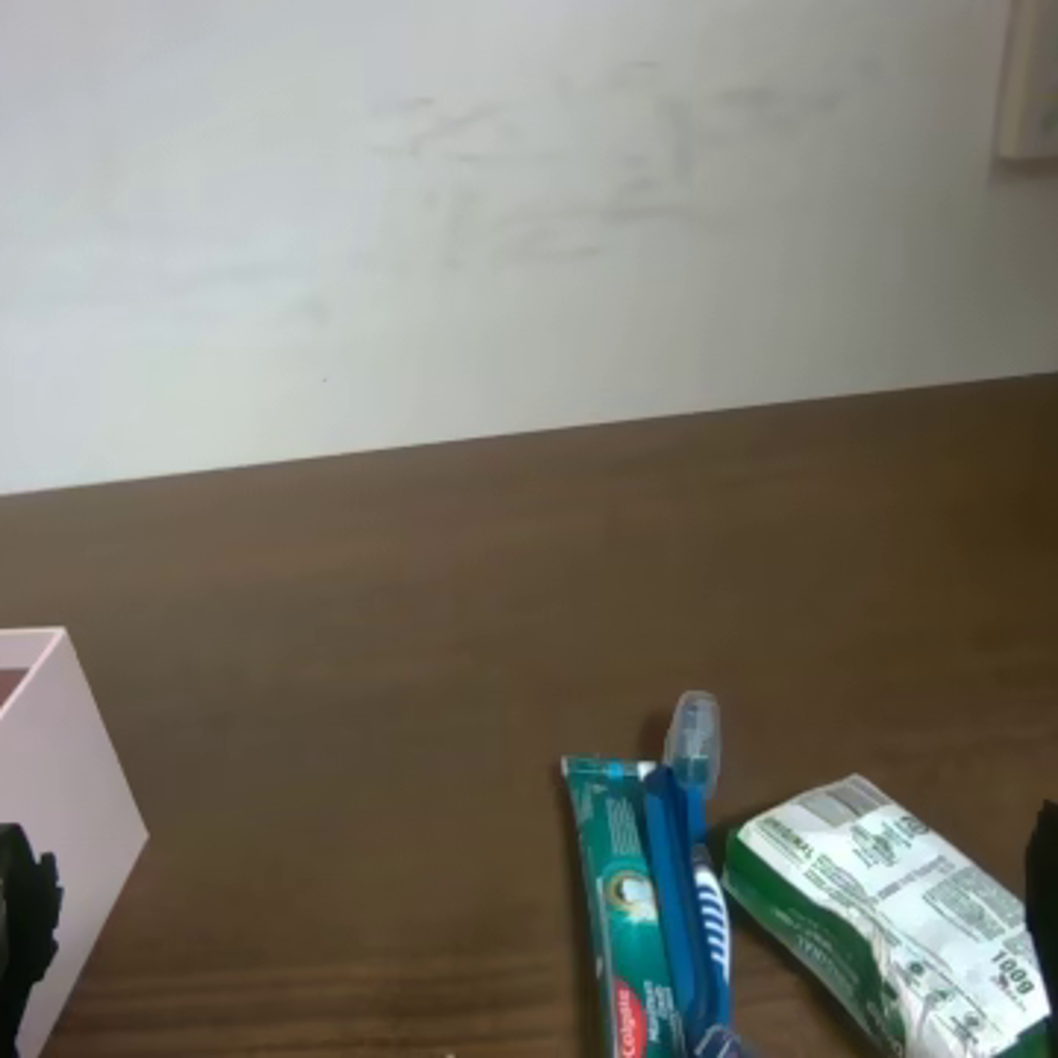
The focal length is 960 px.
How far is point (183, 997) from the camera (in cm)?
28.3
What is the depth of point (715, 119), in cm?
54.4
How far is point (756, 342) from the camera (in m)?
0.610
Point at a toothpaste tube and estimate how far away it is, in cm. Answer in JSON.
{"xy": [606, 780], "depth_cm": 32.8}
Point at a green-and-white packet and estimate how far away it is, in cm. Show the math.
Pixel: (900, 924)
Edge pixels: (838, 995), (971, 862)
Span in the image = √((971 - 838)² + (995 - 862)²) = 188 px
Physical span ≈ 5.1 cm
Distance = focal length × physical span / span in the image = 960 × 5.1 / 188 = 26.0 cm
